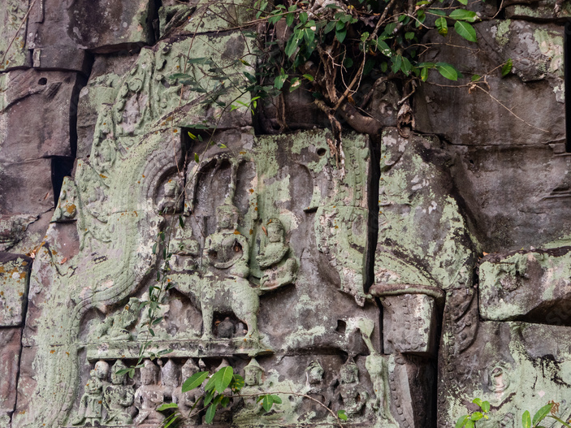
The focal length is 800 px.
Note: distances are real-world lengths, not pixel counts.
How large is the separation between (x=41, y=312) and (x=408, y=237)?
2.03 meters

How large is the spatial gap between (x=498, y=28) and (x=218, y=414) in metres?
2.37

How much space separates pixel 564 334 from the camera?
11.6ft

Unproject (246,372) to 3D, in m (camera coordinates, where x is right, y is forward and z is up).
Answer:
(-0.19, 3.89, -0.77)

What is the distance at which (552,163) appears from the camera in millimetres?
3959

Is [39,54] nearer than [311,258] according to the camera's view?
No

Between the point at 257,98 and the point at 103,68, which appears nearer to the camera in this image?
the point at 257,98

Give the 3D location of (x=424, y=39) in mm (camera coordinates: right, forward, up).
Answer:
(722, 4151, 907)

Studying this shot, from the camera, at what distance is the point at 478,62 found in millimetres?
4118

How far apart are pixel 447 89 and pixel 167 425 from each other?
219 centimetres

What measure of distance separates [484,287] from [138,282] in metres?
1.77

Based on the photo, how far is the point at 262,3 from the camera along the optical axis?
4319mm

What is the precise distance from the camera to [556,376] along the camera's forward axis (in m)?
3.47

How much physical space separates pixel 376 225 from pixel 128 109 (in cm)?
154

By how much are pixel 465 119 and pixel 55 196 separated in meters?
2.40

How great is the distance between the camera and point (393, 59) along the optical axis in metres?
3.90

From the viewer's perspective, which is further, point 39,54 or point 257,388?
point 39,54

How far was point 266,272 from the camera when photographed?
406cm

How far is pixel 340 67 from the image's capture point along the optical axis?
4089 mm

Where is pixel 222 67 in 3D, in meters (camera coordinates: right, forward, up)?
(-0.33, 4.31, 0.78)

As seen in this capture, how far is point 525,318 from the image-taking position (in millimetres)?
3600
